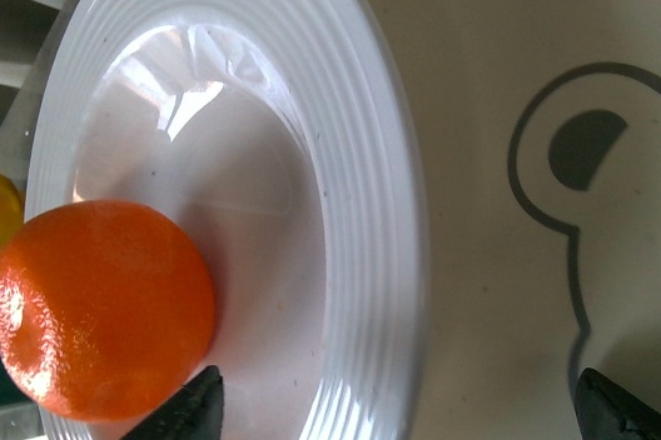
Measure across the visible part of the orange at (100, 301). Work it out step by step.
Physical span ≈ 7.0 cm
Edge pixels: (81, 203), (124, 417)
Span in pixels = √((124 − 81)² + (417 − 203)²) = 218 px
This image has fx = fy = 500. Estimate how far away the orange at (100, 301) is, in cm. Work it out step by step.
Distance = focal length × physical span ÷ span in pixels = 500 × 7.0 ÷ 218 = 16.1 cm
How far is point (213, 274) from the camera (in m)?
0.18
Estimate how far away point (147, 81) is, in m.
0.18
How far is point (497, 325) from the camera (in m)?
0.11
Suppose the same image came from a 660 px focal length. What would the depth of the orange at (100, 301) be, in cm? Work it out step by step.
Distance = focal length × physical span ÷ span in pixels = 660 × 7.0 ÷ 218 = 21.2 cm
